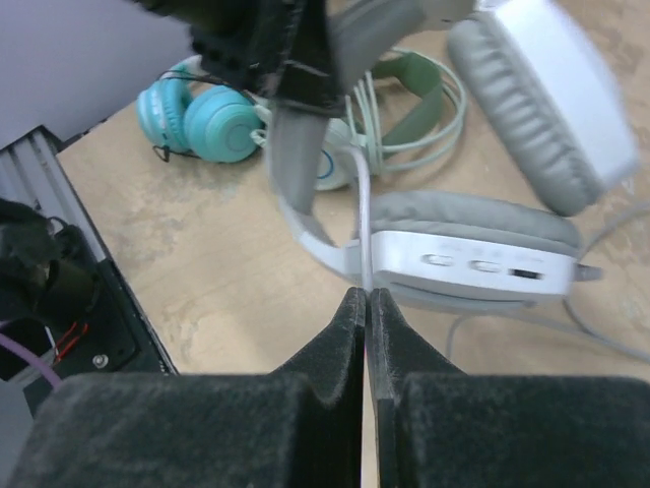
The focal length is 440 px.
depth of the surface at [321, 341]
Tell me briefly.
The camera is separated from the surface at [321, 341] by 97 millimetres.

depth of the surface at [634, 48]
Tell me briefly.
The camera is separated from the surface at [634, 48] by 482 millimetres.

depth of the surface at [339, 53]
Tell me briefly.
The camera is separated from the surface at [339, 53] by 283 millimetres.

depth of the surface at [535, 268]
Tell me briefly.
The camera is separated from the surface at [535, 268] by 184 millimetres.

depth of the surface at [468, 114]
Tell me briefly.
The camera is separated from the surface at [468, 114] by 498 millimetres.

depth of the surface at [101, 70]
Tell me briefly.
The camera is separated from the surface at [101, 70] by 649 millimetres.

